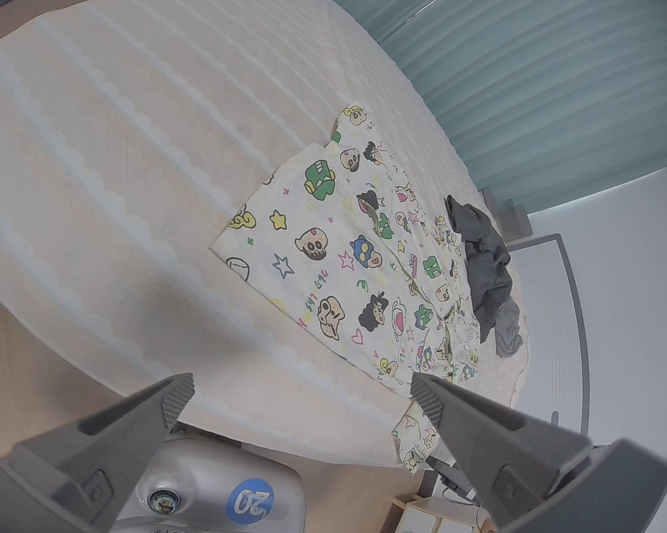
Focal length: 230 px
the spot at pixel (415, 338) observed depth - 0.384m.
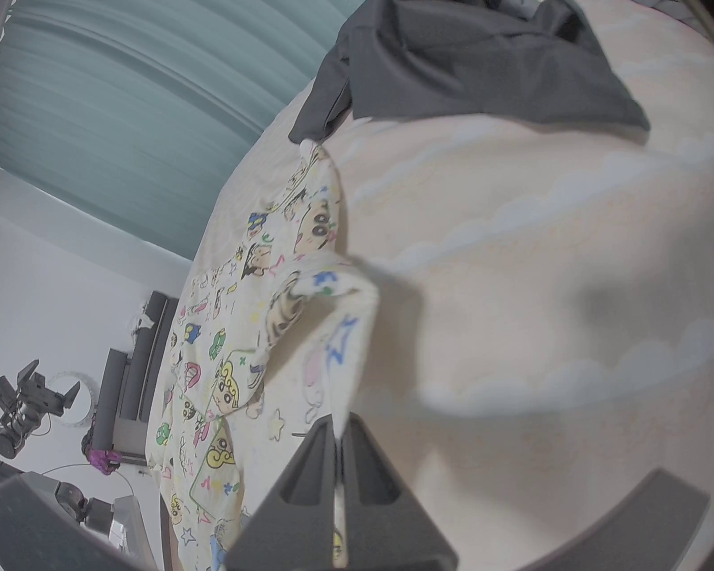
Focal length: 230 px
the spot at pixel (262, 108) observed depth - 1.055m.
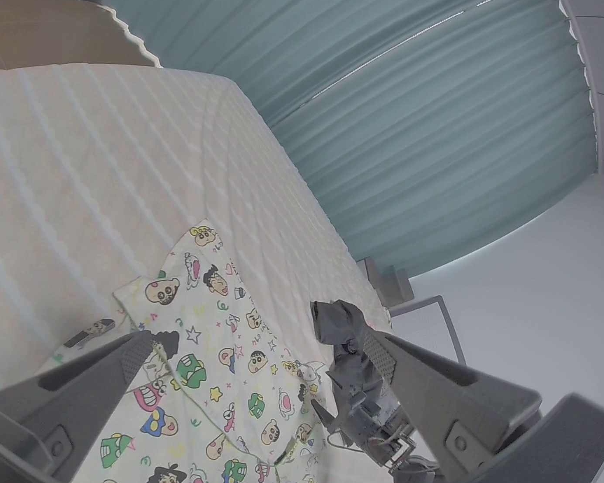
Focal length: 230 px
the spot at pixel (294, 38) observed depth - 0.993m.
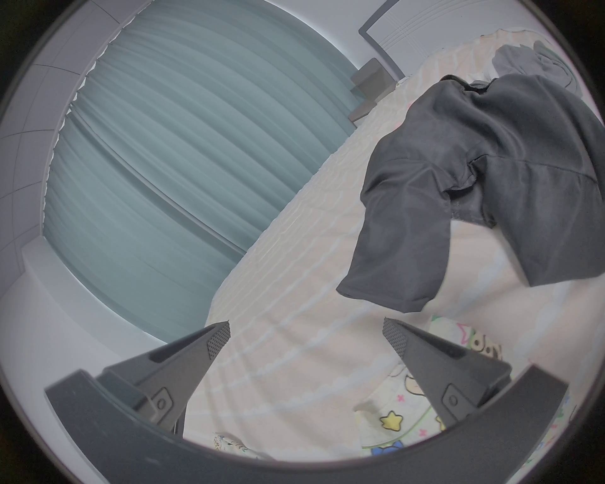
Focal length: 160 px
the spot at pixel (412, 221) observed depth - 0.156m.
